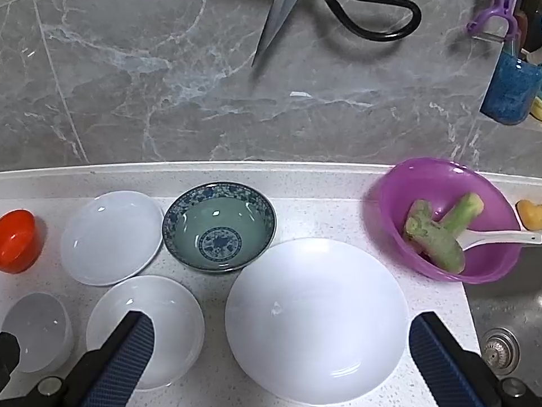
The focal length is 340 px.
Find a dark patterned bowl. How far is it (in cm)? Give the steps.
Location: (221, 225)
Endpoints: (162, 227), (275, 227)
Apparent size = 275 - 162 = 113 px
Actual size ~ 14.7 cm
Distance from the camera = focal length * actual size / apparent size = 340 * 14.7 / 113 = 44.2 cm
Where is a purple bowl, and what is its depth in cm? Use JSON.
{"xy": [440, 182], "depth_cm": 48.0}
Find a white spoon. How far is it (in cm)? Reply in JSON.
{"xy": [470, 238], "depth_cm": 42.6}
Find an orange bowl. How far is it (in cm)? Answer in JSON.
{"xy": [12, 245], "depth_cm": 42.8}
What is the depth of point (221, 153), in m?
0.471
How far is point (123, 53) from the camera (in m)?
0.343
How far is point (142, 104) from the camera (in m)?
0.403
